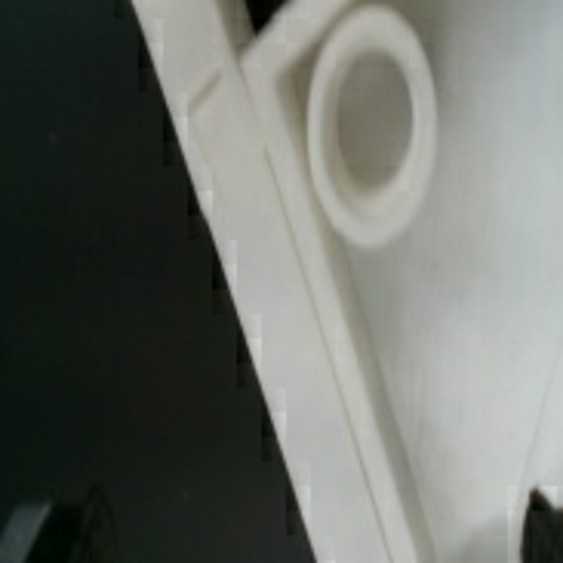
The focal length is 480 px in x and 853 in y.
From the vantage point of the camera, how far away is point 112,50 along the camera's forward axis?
0.541ft

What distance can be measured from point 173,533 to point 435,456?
0.329ft

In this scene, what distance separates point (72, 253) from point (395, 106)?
0.119 metres

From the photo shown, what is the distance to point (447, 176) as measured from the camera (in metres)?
0.146

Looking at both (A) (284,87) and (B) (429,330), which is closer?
(A) (284,87)

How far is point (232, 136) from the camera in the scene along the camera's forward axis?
0.132 metres

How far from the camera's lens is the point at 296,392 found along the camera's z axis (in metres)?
0.140

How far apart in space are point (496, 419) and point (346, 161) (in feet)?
0.220

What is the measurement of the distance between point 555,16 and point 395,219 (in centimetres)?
5.7

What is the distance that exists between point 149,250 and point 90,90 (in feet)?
0.119

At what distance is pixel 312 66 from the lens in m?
0.137

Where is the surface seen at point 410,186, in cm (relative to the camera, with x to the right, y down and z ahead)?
(3.3, -1.4, 12.4)

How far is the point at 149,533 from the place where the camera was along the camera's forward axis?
19.3cm

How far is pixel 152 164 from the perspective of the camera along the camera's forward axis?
168 mm

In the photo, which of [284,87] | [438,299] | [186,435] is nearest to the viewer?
[284,87]

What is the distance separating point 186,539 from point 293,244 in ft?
0.306

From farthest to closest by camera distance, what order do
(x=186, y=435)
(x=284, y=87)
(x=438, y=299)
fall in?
(x=186, y=435), (x=438, y=299), (x=284, y=87)

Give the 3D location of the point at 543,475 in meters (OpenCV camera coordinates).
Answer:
(0.083, 0.035, 0.154)

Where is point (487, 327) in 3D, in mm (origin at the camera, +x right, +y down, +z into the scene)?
(64, 8, 151)

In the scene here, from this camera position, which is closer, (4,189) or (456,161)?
(456,161)

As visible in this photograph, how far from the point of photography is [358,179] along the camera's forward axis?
149mm

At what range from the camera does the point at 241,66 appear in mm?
127
